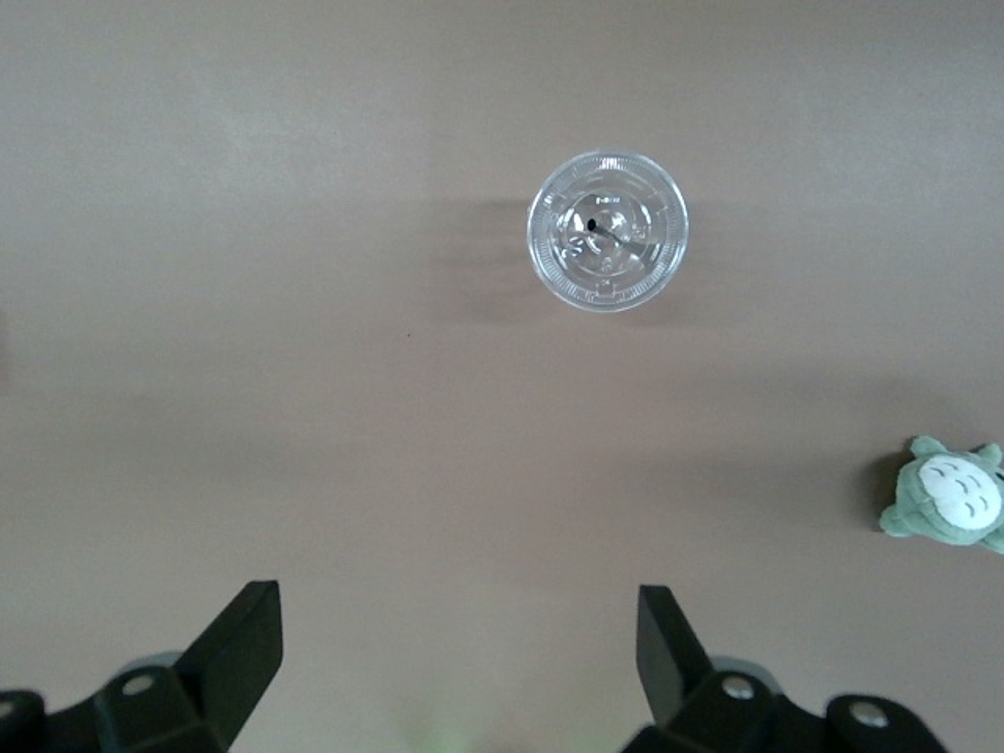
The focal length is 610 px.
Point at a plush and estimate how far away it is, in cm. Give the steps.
Position in the image: (949, 493)
Opposite edges: (941, 540), (955, 451)
Span in the image = √((955 − 941)² + (540 − 451)²) = 90 px
Real span ≈ 7.5 cm
Depth = focal length × real span ÷ span in the image = 610 × 7.5 ÷ 90 = 50.8 cm
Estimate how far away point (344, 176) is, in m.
0.51
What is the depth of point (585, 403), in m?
0.55
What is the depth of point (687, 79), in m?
0.48
